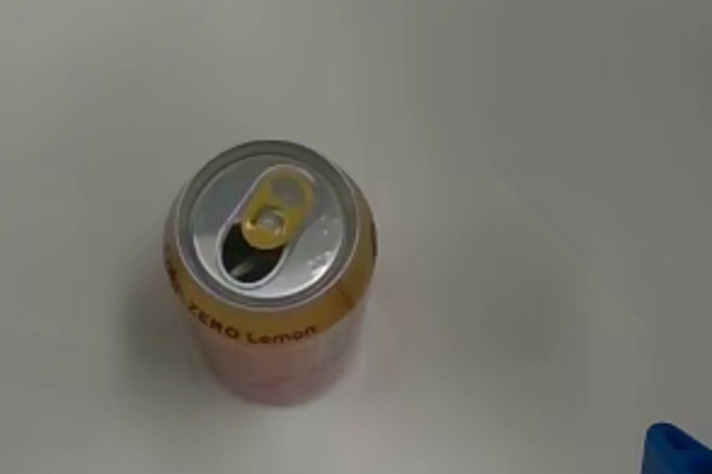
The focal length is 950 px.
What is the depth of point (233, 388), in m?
0.383
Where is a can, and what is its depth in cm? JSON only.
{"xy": [274, 272], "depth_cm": 27.8}
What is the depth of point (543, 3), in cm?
46.5
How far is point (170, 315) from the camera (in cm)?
40.4
